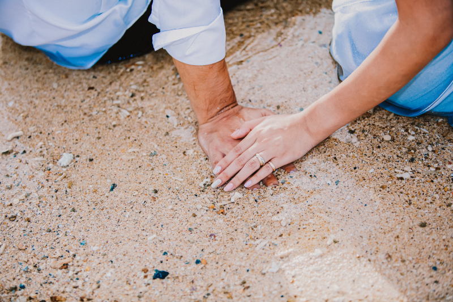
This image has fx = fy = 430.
the rolled-up shirt cuff camera depth = 672 mm
the rolled-up shirt cuff longest visible dimension = 113 mm
